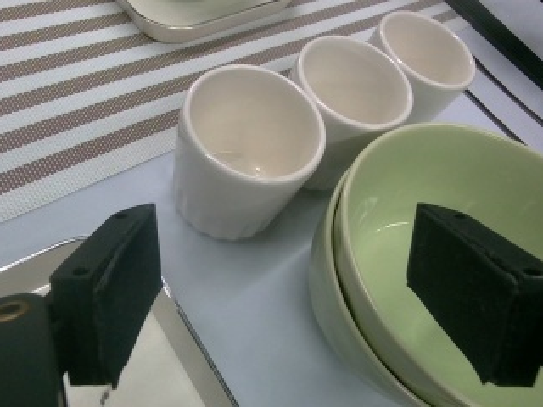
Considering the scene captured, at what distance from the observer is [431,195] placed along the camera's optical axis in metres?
0.20

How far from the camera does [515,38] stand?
39.3 cm

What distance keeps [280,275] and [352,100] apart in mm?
113

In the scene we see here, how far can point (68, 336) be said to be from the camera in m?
0.07

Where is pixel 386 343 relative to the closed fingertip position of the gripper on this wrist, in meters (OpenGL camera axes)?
(0.034, -0.037, -0.005)

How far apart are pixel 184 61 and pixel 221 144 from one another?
3.23 inches

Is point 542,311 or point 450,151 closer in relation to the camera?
point 542,311

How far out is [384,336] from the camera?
118mm

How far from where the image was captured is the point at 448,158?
0.593 ft

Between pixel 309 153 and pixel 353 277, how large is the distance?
2.43 inches

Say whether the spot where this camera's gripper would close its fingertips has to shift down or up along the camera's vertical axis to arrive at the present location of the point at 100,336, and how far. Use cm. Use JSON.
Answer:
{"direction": "down", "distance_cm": 1.7}

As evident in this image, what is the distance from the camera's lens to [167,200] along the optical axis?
198 mm

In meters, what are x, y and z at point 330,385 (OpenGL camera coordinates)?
(0.028, -0.089, -0.182)

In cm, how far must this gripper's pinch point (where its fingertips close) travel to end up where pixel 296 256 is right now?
9.6

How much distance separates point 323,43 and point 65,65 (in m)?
0.15

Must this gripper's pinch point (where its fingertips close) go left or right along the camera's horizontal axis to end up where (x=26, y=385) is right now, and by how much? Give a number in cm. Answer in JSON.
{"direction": "left", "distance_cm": 3.5}

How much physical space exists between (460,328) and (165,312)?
0.12 metres

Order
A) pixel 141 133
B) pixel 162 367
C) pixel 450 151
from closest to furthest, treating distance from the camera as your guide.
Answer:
pixel 162 367 < pixel 450 151 < pixel 141 133

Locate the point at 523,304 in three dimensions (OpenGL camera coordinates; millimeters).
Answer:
(46, -19, -70)

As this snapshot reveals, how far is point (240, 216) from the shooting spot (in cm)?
16.9

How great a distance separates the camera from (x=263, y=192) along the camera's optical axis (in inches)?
5.87

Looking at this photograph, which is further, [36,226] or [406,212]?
[406,212]

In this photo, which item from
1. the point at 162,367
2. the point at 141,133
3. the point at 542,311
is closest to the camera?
the point at 542,311

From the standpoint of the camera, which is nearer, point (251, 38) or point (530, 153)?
point (530, 153)

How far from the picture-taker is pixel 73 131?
0.651 ft

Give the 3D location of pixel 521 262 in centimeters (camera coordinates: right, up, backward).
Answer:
(4.8, -1.1, -7.4)
